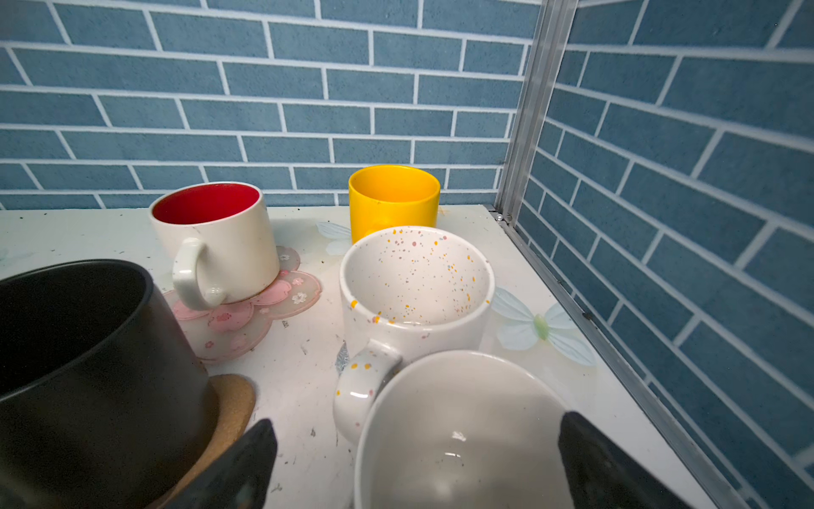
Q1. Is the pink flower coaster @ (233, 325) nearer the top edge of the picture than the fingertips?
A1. yes

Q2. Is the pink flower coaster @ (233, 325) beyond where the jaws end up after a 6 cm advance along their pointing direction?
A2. yes

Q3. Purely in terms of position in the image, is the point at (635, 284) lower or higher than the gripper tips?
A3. higher

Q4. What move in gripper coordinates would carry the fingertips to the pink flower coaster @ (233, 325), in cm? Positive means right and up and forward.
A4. [-15.8, -7.1, 13.9]

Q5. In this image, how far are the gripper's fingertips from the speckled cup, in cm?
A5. 13.5

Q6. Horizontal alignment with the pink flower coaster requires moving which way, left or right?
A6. left

